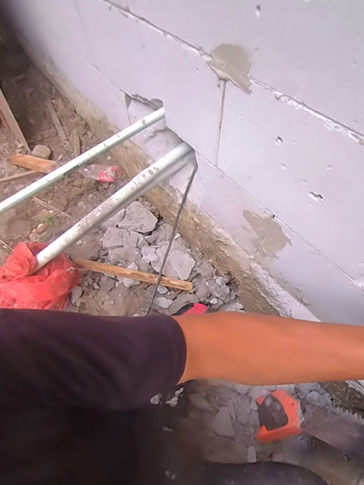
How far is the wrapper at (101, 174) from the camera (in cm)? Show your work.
Endpoints: (82, 171), (120, 173)
Real size ~ 18.5 cm
Apparent size = sqrt((120 - 82)**2 + (173 - 171)**2) = 38 px
Focal length ~ 240 px
Depth = focal length * real size / apparent size = 240 * 18.5 / 38 = 116.8 cm
